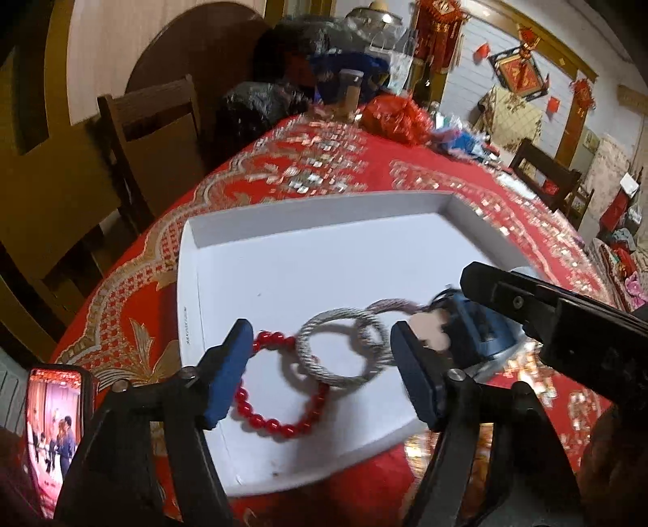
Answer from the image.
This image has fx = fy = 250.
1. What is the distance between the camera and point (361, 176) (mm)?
Around 381 millimetres.
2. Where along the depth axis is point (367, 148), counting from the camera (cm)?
The depth is 50.6 centimetres.
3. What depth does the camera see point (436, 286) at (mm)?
Its depth is about 219 millimetres.
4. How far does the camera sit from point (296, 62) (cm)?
The camera is 94.8 centimetres from point (296, 62).
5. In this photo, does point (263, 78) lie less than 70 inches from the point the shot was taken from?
yes
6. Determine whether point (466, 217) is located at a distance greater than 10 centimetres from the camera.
yes
